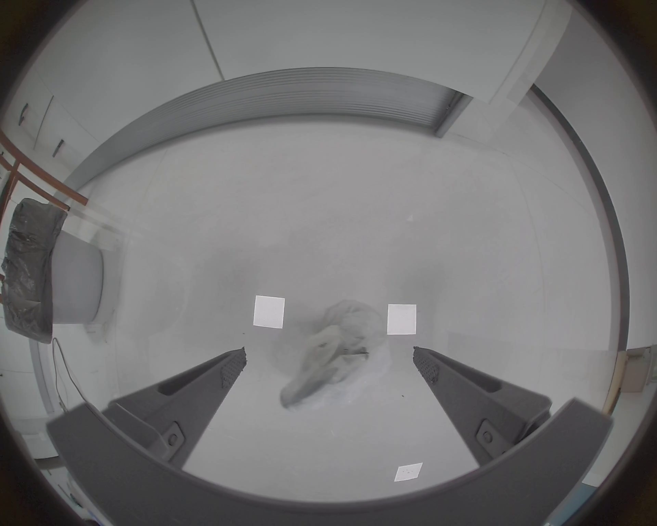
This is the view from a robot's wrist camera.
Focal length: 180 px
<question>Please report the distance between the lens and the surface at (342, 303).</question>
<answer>About 7.7 in.</answer>
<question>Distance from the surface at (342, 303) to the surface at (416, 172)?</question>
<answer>Somewhere around 8.9 in.</answer>
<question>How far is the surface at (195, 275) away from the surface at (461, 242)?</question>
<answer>I'd say 14.6 in.</answer>
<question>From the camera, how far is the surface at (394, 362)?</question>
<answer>Approximately 7.1 in.</answer>
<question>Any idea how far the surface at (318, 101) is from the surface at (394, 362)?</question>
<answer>Just about 16.2 in.</answer>
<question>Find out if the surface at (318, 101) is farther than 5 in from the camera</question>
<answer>yes</answer>
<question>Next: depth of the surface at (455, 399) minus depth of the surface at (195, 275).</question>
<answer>That's about -6.0 in.</answer>
